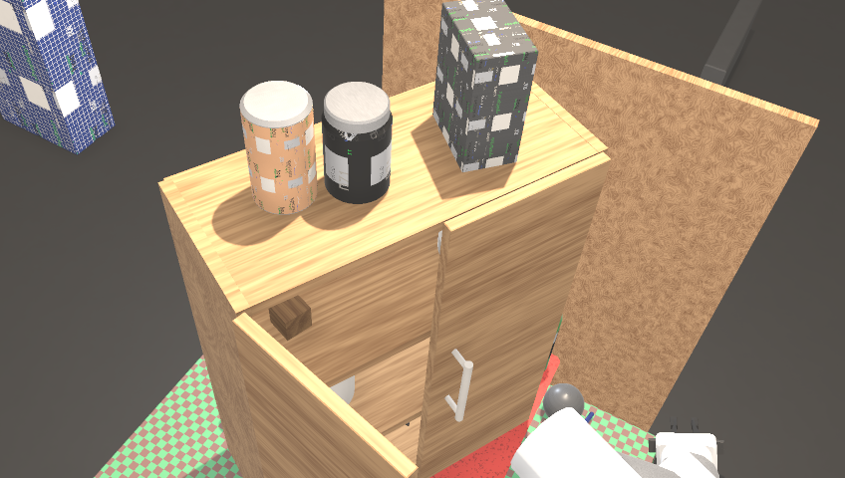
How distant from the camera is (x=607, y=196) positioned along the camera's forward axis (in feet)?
4.999

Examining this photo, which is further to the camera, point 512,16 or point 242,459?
point 242,459

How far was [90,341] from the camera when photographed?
221.5 cm

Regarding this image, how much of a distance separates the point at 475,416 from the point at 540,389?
221 millimetres

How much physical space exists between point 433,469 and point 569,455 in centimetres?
35.1

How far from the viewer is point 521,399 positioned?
125.2 centimetres

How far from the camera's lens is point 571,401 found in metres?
1.292

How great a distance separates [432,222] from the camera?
81.6 cm

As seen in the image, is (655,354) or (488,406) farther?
(655,354)

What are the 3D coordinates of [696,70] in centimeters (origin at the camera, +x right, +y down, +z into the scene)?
(107.9, -66.6, 319.6)

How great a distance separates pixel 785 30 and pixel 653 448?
9.162 feet

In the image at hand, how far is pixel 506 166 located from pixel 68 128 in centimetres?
213.1

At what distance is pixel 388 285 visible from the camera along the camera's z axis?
1.002m

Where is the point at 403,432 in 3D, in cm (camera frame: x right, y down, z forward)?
(-3.1, 30.9, 129.3)

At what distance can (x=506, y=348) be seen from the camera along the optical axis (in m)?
1.085

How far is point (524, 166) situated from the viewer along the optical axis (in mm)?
877

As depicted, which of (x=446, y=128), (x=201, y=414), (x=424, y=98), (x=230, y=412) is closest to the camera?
(x=446, y=128)
